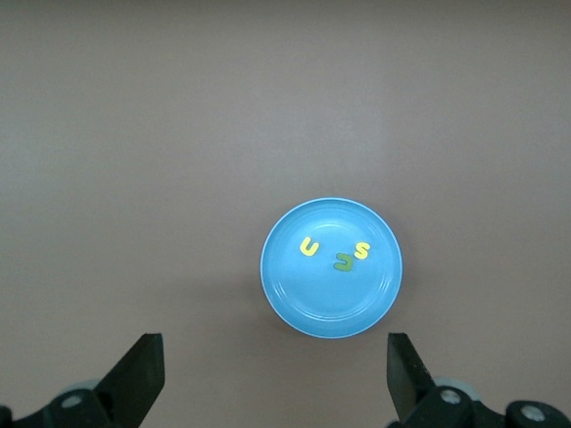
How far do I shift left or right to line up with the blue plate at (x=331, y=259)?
Close to 54mm right.
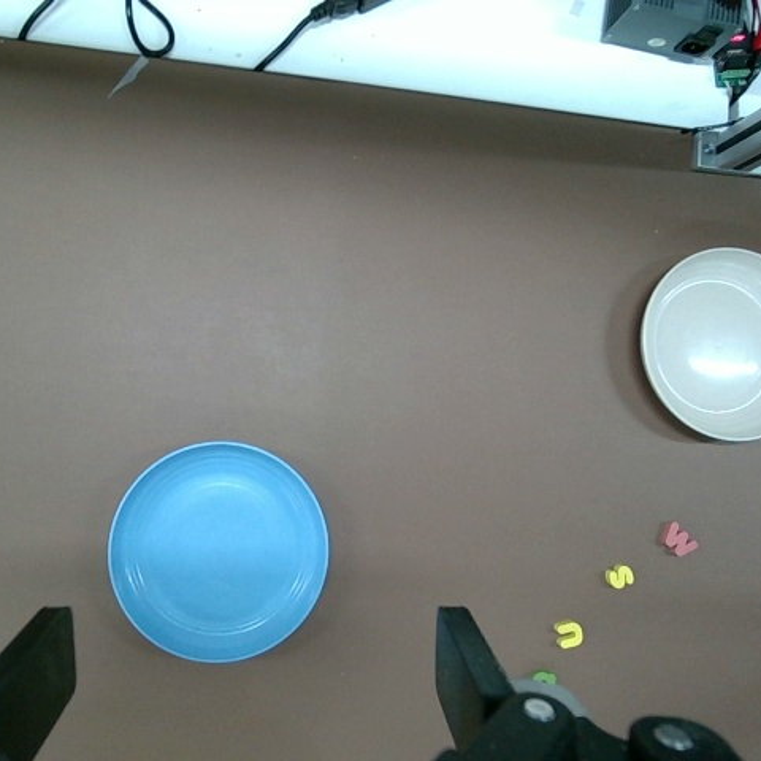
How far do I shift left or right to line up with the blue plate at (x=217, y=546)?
Close to 62mm left.
